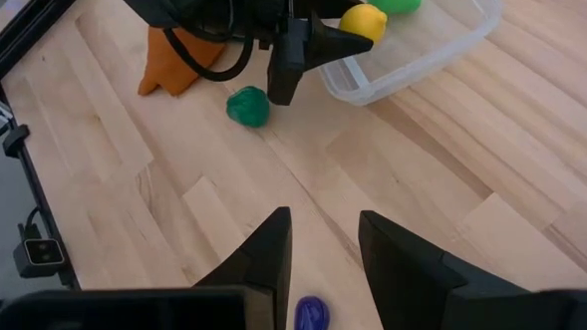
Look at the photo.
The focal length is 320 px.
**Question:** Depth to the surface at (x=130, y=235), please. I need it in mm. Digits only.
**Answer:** 444

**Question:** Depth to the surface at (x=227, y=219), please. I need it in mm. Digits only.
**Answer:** 400

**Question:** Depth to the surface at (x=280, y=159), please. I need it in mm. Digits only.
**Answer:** 398

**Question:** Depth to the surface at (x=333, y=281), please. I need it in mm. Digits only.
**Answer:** 340

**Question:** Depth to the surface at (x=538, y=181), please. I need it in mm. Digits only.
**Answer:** 303

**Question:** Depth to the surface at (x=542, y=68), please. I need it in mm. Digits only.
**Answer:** 327

